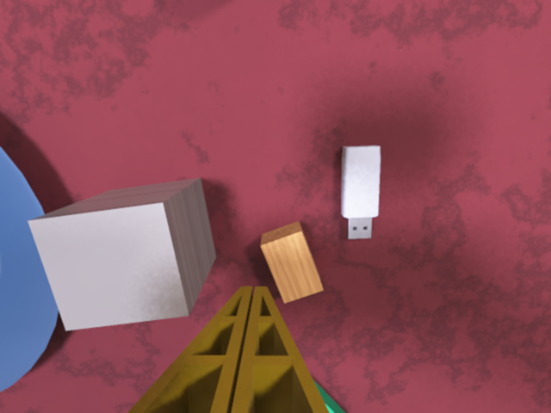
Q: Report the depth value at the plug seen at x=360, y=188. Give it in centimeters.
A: 15.1cm.
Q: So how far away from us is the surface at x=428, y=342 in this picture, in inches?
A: 7.2in.
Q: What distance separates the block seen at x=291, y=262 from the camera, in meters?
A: 0.152m.
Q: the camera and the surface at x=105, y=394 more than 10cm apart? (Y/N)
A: Y.
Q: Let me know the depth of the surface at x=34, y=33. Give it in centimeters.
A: 14.3cm.
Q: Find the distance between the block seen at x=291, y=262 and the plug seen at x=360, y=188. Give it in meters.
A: 0.049m.
